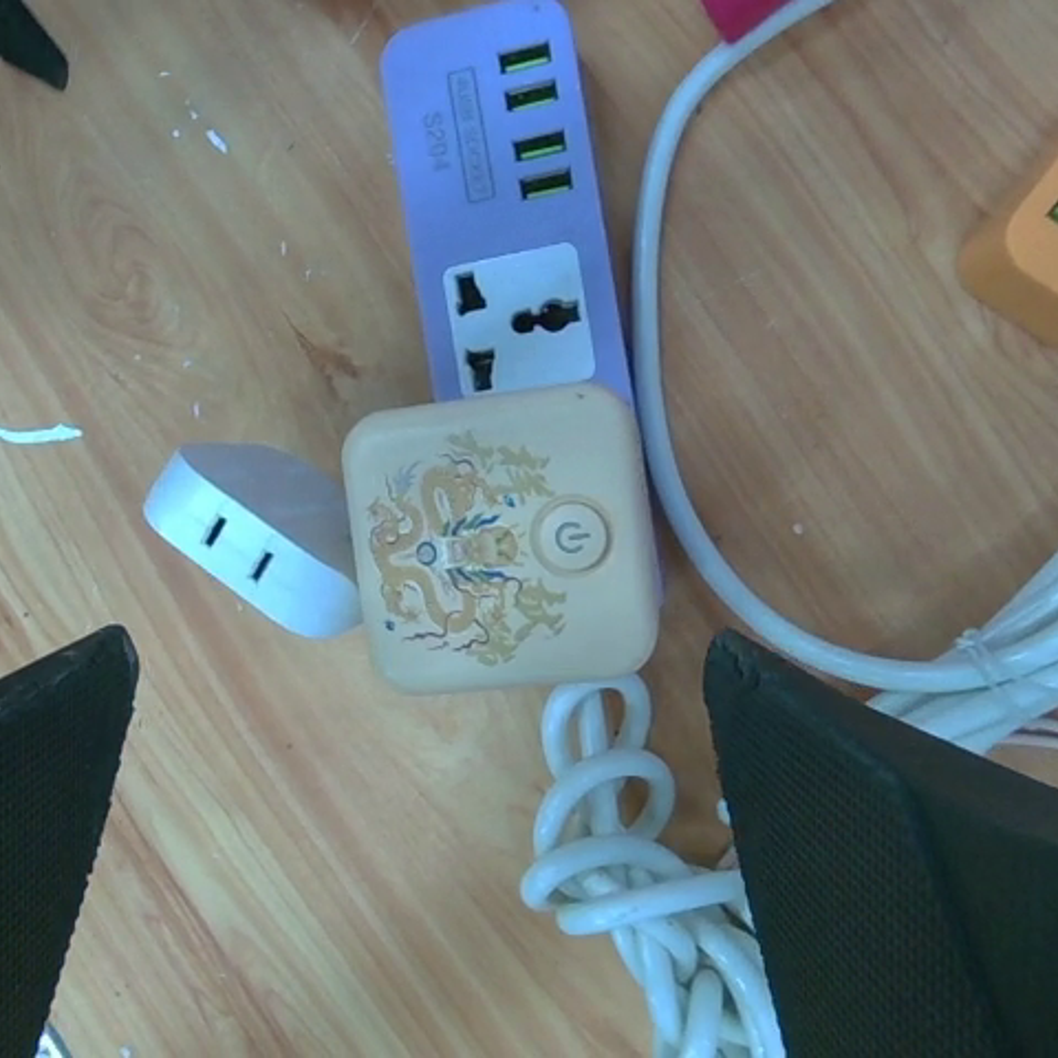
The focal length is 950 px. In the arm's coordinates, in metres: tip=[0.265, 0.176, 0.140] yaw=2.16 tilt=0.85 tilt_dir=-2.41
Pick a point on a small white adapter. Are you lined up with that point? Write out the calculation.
Small white adapter: at (245, 505)
Spot straight below the gripper: (452, 621)
Error right in the picture ≈ -0.045 m
Error up in the picture ≈ 0.021 m
Picture right, in the arm's axes = (cos(yaw), sin(yaw)) = (cos(2.16), sin(2.16)) = (-0.556, 0.831)
Picture up, in the arm's axes = (-sin(yaw), cos(yaw)) = (-0.831, -0.556)
Move = error right * picture right + error up * picture up = -0.045 * (-0.556, 0.831) + 0.021 * (-0.831, -0.556) = (0.008, -0.049) m
Goal = tip + move = (0.265, 0.176) + (0.008, -0.049) = (0.273, 0.127) m
Distance to move = sqrt(0.008^2 + (-0.049)^2) = 0.050 m
Lined up (within 0.02 m)? 0.050 >= 0.02, so no
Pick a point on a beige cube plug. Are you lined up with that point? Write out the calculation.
Beige cube plug: at (499, 501)
Spot straight below the gripper: (452, 621)
Error right in the picture ≈ 0.009 m
Error up in the picture ≈ 0.023 m
Picture right, in the arm's axes = (cos(yaw), sin(yaw)) = (cos(2.16), sin(2.16)) = (-0.556, 0.831)
Picture up, in the arm's axes = (-sin(yaw), cos(yaw)) = (-0.831, -0.556)
Move = error right * picture right + error up * picture up = 0.009 * (-0.556, 0.831) + 0.023 * (-0.831, -0.556) = (-0.024, -0.005) m
Goal = tip + move = (0.265, 0.176) + (-0.024, -0.005) = (0.241, 0.171) m
Distance to move = sqrt((-0.024)^2 + (-0.005)^2) = 0.025 m
Lined up (within 0.02 m)? 0.025 >= 0.02, so no
